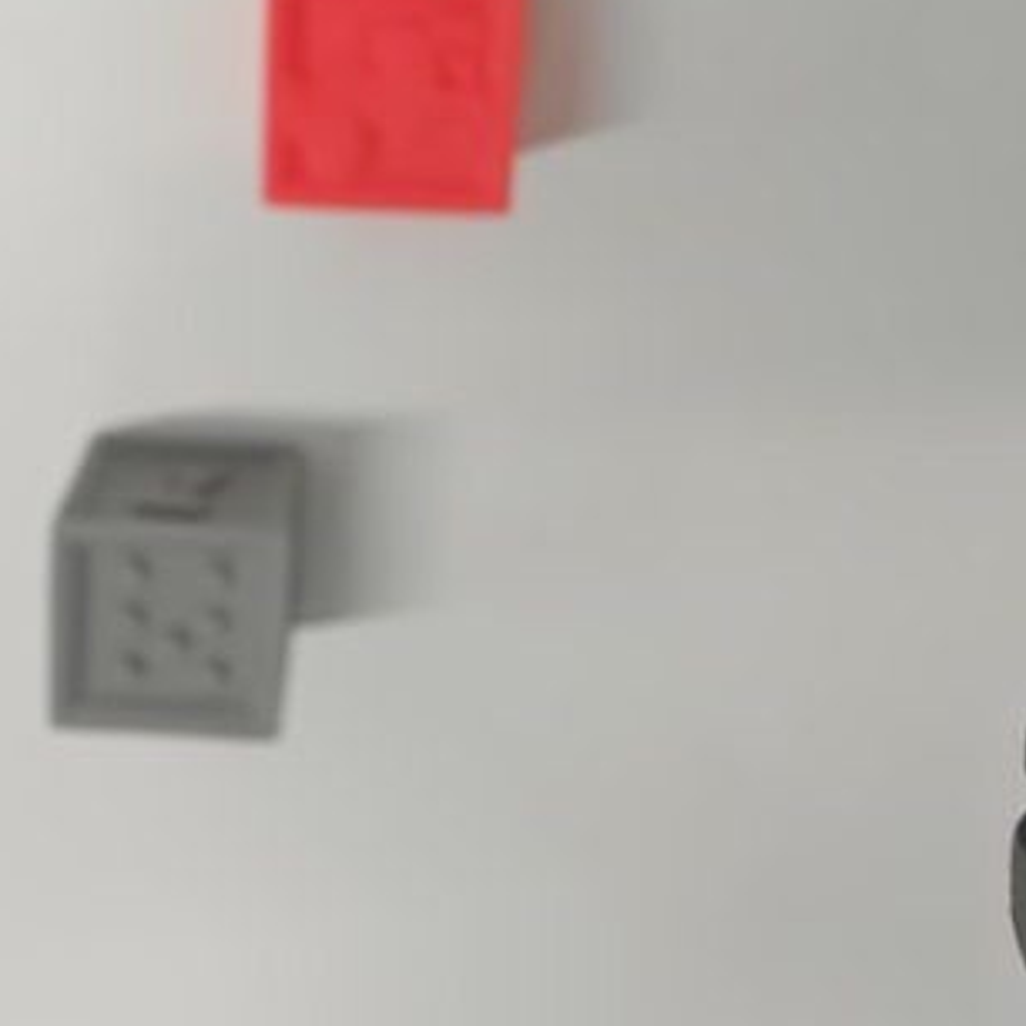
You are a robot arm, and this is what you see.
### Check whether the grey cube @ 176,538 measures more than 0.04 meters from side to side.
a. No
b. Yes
b.

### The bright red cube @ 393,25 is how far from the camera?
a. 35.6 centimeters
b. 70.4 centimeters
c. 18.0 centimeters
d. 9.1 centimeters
a.

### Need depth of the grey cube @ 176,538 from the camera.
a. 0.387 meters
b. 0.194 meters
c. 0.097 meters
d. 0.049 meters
a.

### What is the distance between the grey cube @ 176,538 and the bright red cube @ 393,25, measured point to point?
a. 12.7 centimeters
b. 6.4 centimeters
a.

